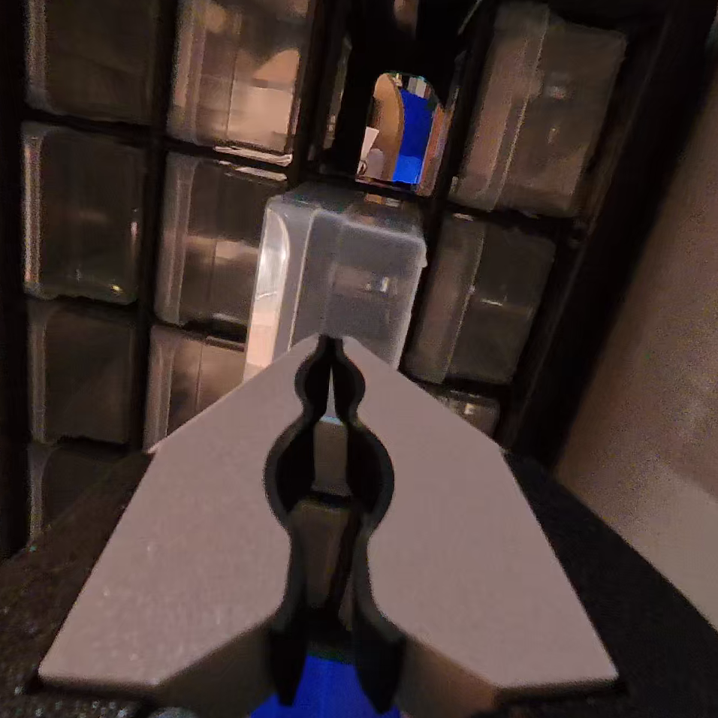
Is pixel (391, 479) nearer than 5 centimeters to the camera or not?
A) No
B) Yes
A
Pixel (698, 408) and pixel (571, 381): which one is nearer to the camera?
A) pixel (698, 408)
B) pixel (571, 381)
A
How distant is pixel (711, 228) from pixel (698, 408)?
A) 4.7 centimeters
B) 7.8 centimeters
A
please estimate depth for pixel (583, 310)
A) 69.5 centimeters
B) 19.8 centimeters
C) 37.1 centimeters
B
